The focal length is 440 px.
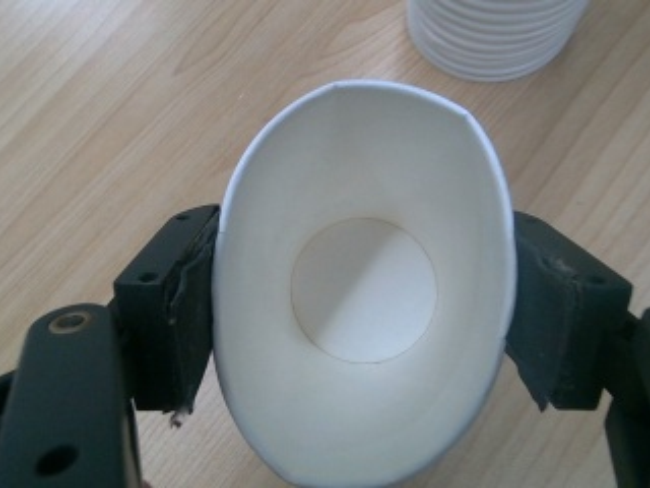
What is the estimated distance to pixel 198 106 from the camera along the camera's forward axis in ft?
0.691

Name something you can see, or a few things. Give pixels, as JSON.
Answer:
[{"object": "single white paper cup", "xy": [362, 295]}]

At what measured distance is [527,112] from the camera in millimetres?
185

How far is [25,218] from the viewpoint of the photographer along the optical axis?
210 millimetres

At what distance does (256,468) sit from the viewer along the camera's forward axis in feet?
0.554

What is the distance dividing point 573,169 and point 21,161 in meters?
0.256

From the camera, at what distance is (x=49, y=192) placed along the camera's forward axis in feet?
0.695

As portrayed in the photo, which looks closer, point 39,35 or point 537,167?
point 537,167

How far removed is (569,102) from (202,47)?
0.172 meters

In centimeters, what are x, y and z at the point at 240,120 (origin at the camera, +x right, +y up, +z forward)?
(-3.9, 5.7, 20.5)

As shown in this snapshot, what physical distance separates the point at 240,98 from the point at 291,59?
0.099 ft

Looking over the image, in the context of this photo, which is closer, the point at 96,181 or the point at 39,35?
the point at 96,181

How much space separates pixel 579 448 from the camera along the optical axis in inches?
6.06

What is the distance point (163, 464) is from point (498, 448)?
0.128 meters

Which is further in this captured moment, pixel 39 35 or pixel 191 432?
pixel 39 35

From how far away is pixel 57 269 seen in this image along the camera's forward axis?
0.661ft

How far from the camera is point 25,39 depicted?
237 millimetres

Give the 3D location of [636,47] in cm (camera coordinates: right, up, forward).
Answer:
(13.2, 8.3, 18.5)
